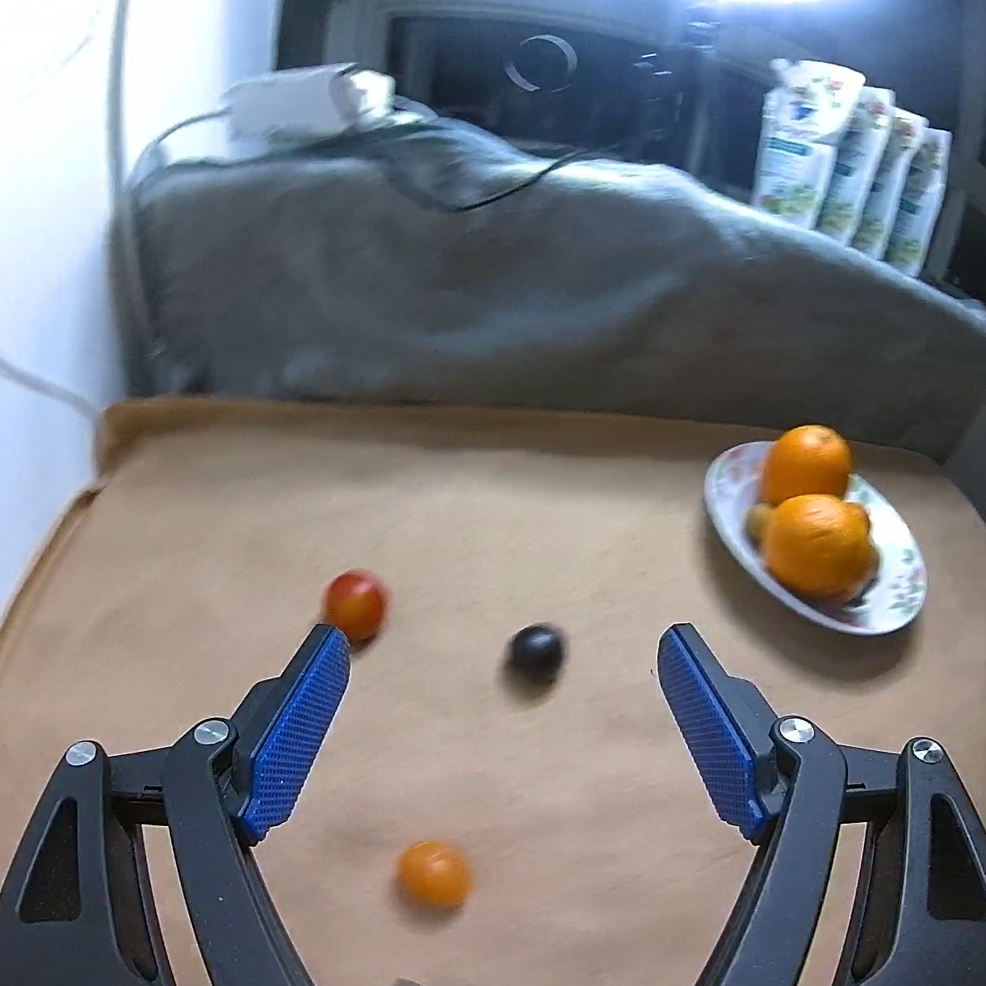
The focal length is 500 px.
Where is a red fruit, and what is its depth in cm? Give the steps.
Location: (354, 605)
Edges: (330, 583), (383, 628)
Span in pixels = √((383 - 330)² + (628 - 583)²) = 70 px
Actual span ≈ 3.3 cm
Depth = focal length × actual span / span in pixels = 500 × 3.3 / 70 = 23.6 cm
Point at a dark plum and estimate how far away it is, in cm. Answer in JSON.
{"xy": [534, 651], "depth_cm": 21.7}
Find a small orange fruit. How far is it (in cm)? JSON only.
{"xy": [434, 873], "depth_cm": 13.9}
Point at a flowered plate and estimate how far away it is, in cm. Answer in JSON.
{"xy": [894, 601], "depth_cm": 24.8}
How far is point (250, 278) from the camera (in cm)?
28.9
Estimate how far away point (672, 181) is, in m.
0.274
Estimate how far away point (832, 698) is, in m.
0.217
